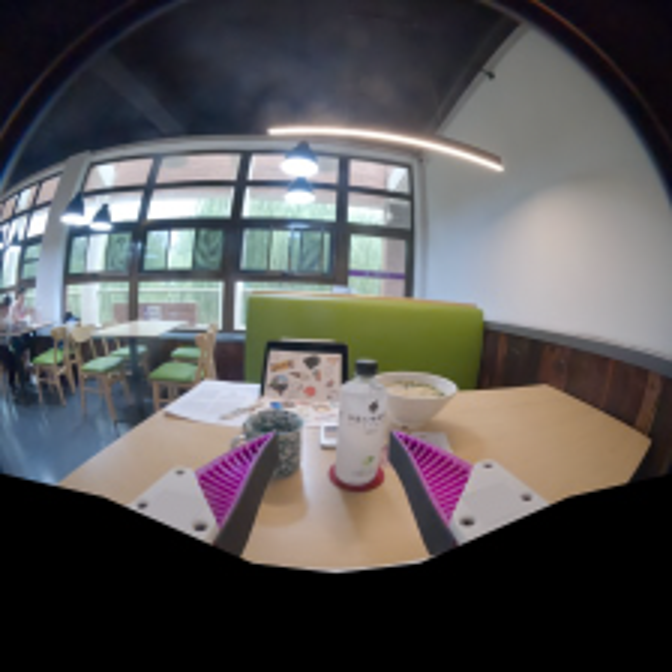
Report the depth difference of pixel (433, 172) with respect to the long light strip seen at (385, 136). Give it in feet.
about 5.2 feet
What distance is the white bowl from the camera at? Give it in feet.
about 2.0 feet
Say how far the tablet-like screen seen at (304, 373) is from pixel (526, 460). Give it in feet.
about 2.1 feet
What distance separates pixel (487, 265) from pixel (196, 148)? Give it in feet.
about 12.0 feet
